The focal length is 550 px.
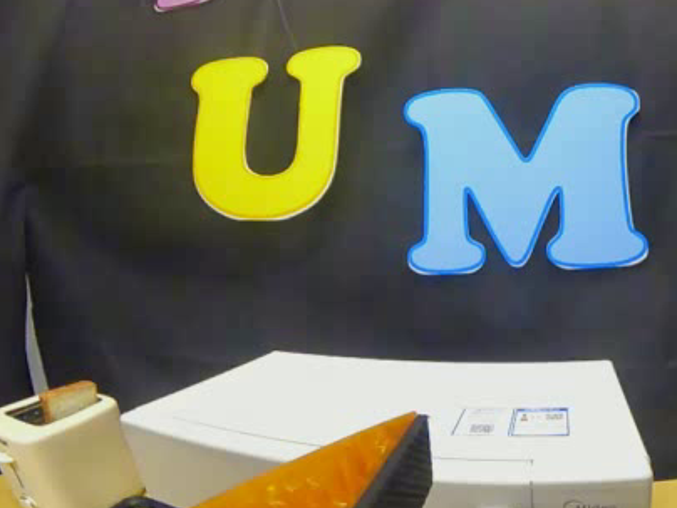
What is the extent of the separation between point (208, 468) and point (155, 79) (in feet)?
2.752

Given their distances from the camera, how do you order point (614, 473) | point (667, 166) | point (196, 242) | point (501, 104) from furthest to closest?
point (196, 242)
point (501, 104)
point (667, 166)
point (614, 473)

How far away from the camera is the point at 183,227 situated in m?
0.908

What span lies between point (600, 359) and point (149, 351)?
29.15 inches

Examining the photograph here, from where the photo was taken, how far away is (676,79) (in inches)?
24.24

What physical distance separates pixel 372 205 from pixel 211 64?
16.69 inches

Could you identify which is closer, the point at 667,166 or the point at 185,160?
the point at 667,166

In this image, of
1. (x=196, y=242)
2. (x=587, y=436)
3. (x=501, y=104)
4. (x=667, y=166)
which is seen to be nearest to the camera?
(x=587, y=436)

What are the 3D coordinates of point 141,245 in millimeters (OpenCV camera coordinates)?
(-357, -8, 936)

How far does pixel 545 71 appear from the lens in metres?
0.695

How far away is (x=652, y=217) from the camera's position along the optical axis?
640 mm

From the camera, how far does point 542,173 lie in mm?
700

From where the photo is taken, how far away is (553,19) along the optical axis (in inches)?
27.11

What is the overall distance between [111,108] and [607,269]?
0.938 metres

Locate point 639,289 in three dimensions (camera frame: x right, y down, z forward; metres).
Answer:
(0.393, 0.061, 0.650)

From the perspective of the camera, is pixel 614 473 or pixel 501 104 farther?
pixel 501 104

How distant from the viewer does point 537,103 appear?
70.1cm

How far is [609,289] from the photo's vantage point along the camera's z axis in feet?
2.191

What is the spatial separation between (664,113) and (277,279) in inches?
24.93

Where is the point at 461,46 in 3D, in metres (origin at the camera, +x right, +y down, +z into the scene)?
(0.164, -0.351, 0.745)

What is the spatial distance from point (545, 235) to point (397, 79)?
34.5 cm

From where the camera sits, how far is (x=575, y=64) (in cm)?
67.8

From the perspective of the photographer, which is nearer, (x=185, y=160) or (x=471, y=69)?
(x=471, y=69)
